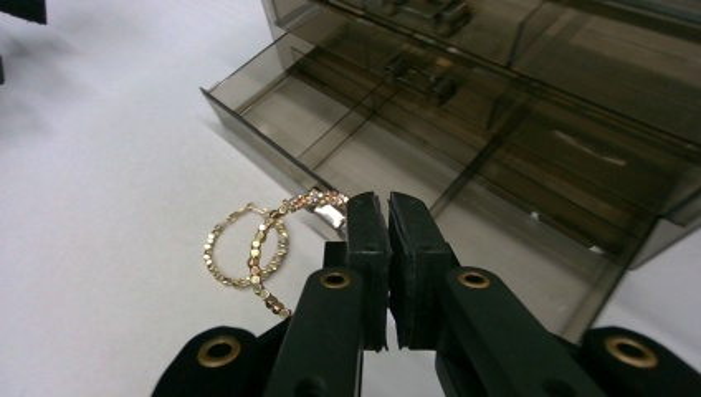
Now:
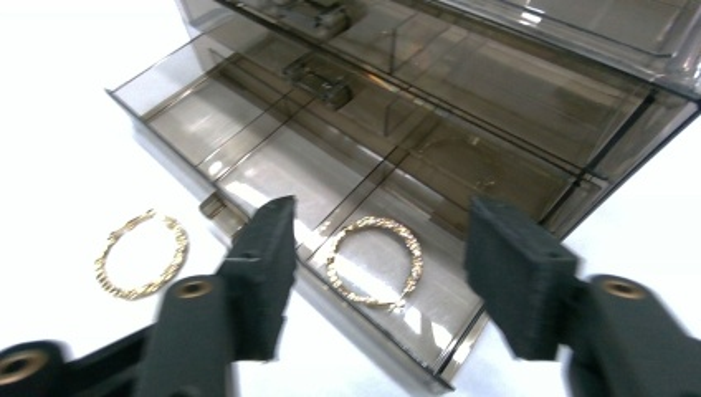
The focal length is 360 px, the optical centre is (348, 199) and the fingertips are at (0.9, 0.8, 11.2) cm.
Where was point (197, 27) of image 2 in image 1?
[283, 26]
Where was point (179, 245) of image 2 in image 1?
[280, 237]
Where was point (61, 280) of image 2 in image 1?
[176, 270]
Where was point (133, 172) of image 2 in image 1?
[227, 168]
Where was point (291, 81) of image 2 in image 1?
[392, 77]
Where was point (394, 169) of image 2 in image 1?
[485, 162]
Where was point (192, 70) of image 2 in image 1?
[274, 69]
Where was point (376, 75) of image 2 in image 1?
[488, 68]
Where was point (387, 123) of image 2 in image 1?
[493, 116]
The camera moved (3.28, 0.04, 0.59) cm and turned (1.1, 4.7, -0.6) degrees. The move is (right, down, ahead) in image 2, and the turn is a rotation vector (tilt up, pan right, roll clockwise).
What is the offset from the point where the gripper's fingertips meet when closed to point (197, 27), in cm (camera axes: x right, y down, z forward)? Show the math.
Match in image 1: (283, 26)
Lens distortion: small
With the camera's turn undone = (283, 26) rotated by (-1.1, -4.7, 0.6) degrees = (255, 31)
Parallax in x = 255 - 197 = 58 px
Pixels from centre = 255 - 348 = -93 px
Depth = (focal length * move right - pixels from centre * move ahead) / parallax = (360 * 3.28 - (-93) * 0.59) / 58 = (1180.8 - (-54.87)) / 58 = 1235.67 / 58 = 21.3 cm
Right of the camera = (x - centre x) * depth / focal length = (197 - 348) * 21.3 / 360 = -8.9 cm
Down from the camera = (y - centre y) * depth / focal length = (27 - 199) * 21.3 / 360 = -10.2 cm
Offset = (right, down, depth) - fingertips = (-8.9, -10.2, 21.3) - (0.9, 0.8, 11.2) = (-9.8, -11.0, 10.1) cm
Between the fingers? no
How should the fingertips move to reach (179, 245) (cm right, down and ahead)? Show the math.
Match in image 1: (280, 237)
Lens distortion: small
With the camera's turn undone = (280, 237) rotated by (-1.1, -4.7, 0.6) degrees = (248, 244)
Parallax in x = 248 - 179 = 69 px
Pixels from centre = 248 - 348 = -100 px
Depth = (focal length * move right - pixels from centre * move ahead) / parallax = (360 * 3.28 - (-100) * 0.59) / 69 = (1180.8 - (-59)) / 69 = 1239.8 / 69 = 18.0 cm
Right of the camera = (x - centre x) * depth / focal length = (179 - 348) * 18.0 / 360 = -8.4 cm
Down from the camera = (y - centre y) * depth / focal length = (245 - 199) * 18.0 / 360 = 2.3 cm
Offset = (right, down, depth) - fingertips = (-8.4, 2.3, 18.0) - (0.9, 0.8, 11.2) = (-9.3, 1.5, 6.8) cm
Between the fingers? no
